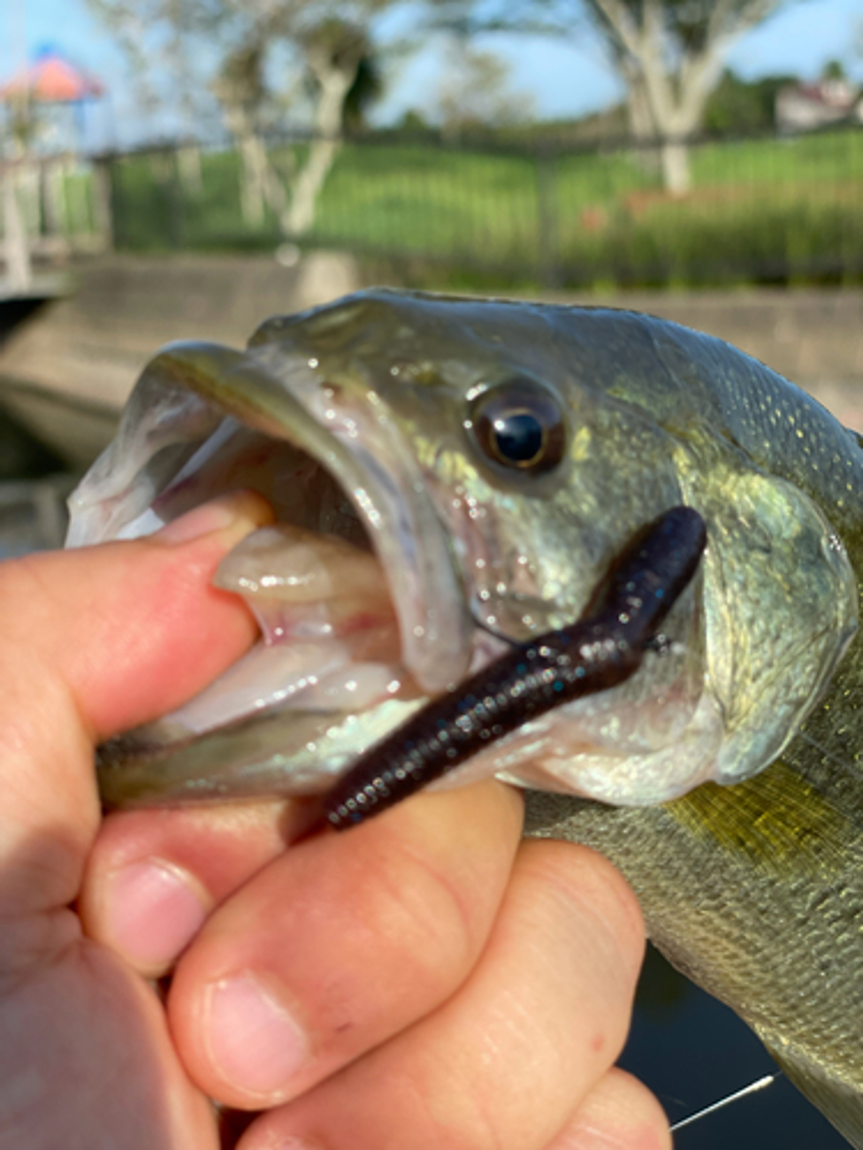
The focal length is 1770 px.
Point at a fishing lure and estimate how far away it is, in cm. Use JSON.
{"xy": [532, 672], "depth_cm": 24.7}
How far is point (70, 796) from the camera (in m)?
0.26
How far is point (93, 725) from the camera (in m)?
0.26
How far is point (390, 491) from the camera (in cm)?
24.5
